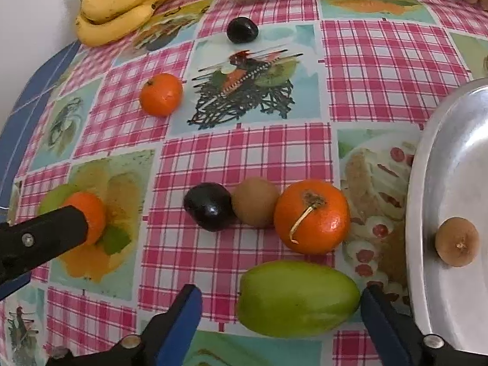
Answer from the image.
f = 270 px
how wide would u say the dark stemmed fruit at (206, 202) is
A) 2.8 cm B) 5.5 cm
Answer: A
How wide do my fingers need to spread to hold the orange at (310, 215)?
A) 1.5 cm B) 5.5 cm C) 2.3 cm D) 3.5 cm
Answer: D
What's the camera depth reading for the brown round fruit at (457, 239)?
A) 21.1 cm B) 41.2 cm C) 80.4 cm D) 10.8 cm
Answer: D
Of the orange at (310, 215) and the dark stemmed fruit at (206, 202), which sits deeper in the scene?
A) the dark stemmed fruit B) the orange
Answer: A
